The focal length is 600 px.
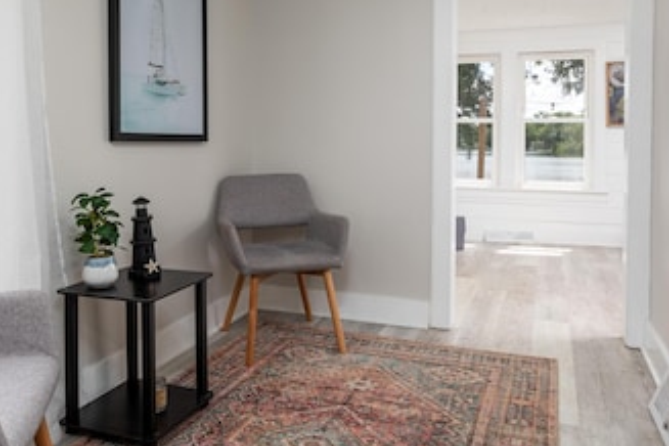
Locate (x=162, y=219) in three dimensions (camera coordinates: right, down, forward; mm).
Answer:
(-865, -27, 3023)

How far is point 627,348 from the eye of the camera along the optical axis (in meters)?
3.30

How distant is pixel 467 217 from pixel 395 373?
420 cm

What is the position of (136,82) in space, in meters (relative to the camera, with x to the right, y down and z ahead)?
(-0.93, -0.66, 2.73)

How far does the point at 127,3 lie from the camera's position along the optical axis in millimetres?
2609

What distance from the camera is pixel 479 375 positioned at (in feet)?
9.54

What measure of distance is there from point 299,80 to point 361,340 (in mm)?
1578

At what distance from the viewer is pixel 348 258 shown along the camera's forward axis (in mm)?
3723

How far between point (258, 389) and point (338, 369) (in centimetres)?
42

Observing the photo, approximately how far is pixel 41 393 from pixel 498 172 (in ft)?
19.4

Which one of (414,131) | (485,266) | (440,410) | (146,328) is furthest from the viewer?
(485,266)

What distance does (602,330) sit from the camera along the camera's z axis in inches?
142

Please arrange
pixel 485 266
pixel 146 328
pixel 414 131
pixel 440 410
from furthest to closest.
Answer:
1. pixel 485 266
2. pixel 414 131
3. pixel 440 410
4. pixel 146 328

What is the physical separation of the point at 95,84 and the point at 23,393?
1.44m

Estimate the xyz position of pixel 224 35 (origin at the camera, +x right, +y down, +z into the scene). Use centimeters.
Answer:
(-66, -112, 345)

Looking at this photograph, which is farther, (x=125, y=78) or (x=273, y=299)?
(x=273, y=299)

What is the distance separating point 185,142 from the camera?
3.13 metres

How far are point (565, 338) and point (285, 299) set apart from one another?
5.36ft

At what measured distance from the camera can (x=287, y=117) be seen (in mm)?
3740

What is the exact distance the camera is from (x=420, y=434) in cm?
237

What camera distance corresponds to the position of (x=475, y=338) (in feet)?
11.3

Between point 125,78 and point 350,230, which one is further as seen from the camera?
point 350,230

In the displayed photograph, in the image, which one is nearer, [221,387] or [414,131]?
[221,387]
